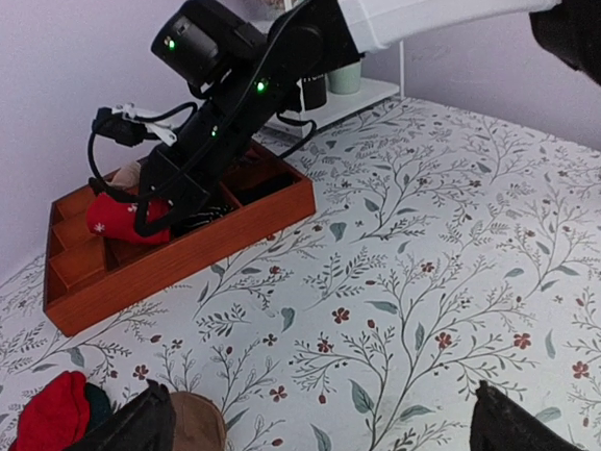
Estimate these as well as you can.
Q: Please say whether the wooden tray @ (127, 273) lies to the right of the robot's hand.
A: no
Q: Along the approach direction, how far is the wooden tray past the fingertips?
A: 0.218 m
